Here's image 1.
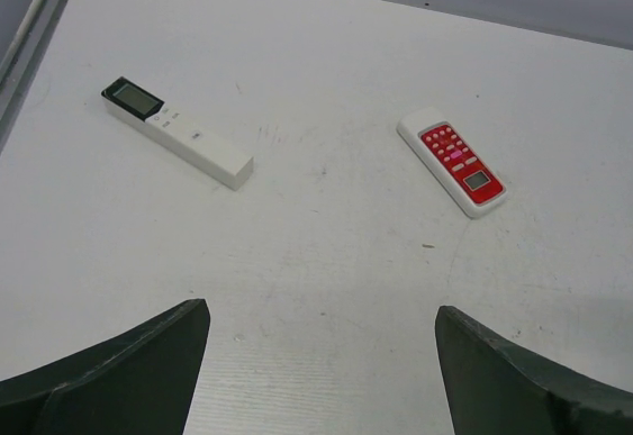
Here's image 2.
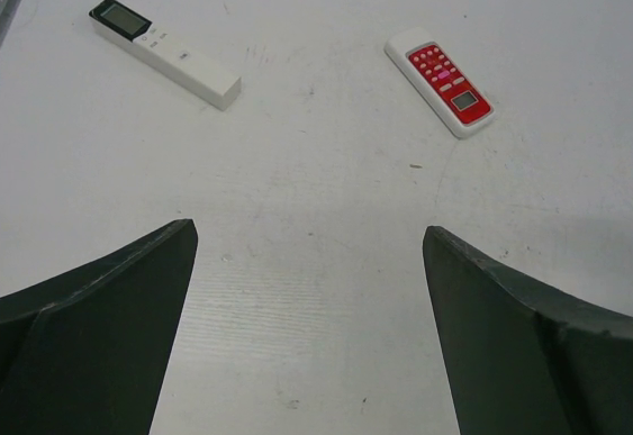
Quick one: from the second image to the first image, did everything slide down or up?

down

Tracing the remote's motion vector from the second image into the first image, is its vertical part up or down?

down

